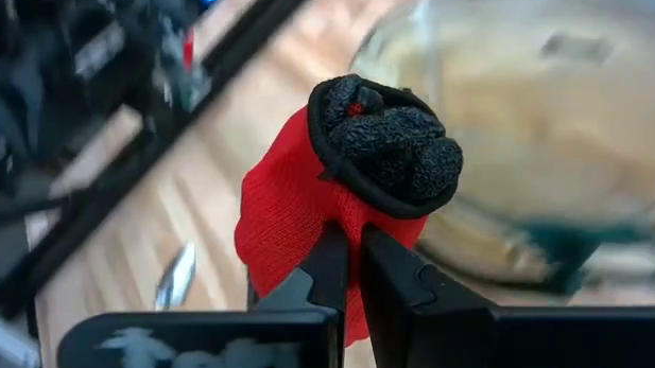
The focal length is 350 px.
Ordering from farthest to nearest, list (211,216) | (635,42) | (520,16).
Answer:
(211,216), (520,16), (635,42)

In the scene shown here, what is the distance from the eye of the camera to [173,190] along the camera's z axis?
0.480 metres

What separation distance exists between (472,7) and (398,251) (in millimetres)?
191

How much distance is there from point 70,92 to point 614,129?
0.372 meters

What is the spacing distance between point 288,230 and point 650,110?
215mm

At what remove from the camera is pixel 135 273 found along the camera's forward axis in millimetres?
456

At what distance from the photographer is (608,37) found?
0.185m

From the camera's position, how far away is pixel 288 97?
44.5cm

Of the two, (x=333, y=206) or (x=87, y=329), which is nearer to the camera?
(x=87, y=329)

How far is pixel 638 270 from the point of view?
23.2cm

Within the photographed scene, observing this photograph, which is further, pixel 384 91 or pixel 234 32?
pixel 234 32

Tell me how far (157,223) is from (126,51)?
25.2cm

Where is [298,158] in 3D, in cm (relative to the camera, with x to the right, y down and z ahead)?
(-0.9, -0.8, 11.0)

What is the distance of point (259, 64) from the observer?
494 mm

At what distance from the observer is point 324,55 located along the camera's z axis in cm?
44.2

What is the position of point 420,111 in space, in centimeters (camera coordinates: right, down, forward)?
(3.1, -2.4, 11.5)

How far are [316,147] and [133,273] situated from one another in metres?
0.456

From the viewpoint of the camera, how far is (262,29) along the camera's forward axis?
19.57 inches

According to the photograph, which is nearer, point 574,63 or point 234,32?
point 574,63

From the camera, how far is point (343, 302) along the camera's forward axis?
2.46 inches

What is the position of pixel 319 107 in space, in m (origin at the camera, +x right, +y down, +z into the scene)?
(-0.003, -0.024, 0.109)

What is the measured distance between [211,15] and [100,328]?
670mm

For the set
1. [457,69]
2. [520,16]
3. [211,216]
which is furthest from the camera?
[211,216]
